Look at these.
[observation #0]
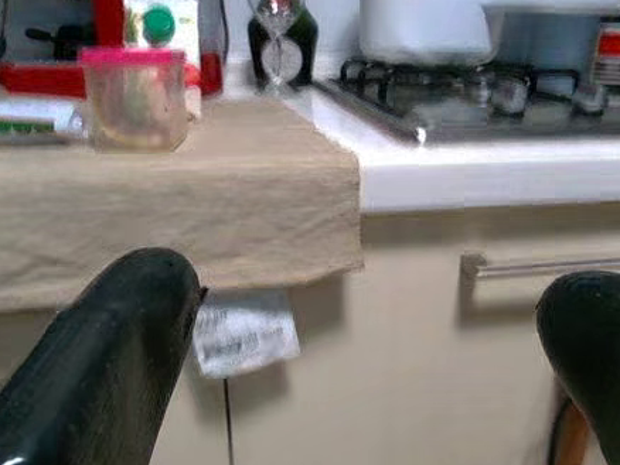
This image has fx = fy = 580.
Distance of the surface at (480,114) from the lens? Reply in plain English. Its depth is about 0.497 meters.
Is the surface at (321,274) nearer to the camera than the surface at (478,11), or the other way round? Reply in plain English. Should be the surface at (321,274).
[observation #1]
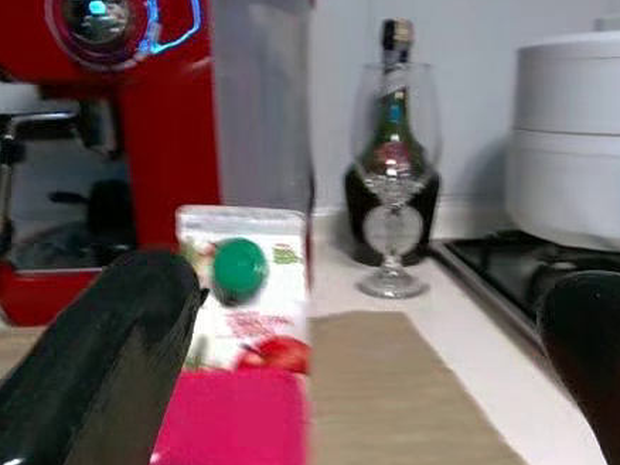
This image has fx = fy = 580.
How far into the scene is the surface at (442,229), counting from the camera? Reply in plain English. About 0.655 meters from the camera.
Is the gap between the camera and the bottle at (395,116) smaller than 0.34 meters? no
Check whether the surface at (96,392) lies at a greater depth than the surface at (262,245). no
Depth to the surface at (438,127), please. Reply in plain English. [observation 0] Estimated at 0.457 meters.
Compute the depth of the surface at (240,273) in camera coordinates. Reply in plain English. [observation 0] Its depth is about 0.387 meters.
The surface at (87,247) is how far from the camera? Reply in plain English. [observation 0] Close to 0.367 meters.
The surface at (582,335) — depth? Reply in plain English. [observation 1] Estimated at 0.087 meters.
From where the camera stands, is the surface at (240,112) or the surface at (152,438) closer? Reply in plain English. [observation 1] The surface at (152,438), it seems.
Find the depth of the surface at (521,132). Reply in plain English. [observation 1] The depth is 0.514 meters.
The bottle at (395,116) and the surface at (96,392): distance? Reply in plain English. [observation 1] roughly 0.458 meters
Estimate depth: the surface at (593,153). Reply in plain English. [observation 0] 0.438 meters, roughly.
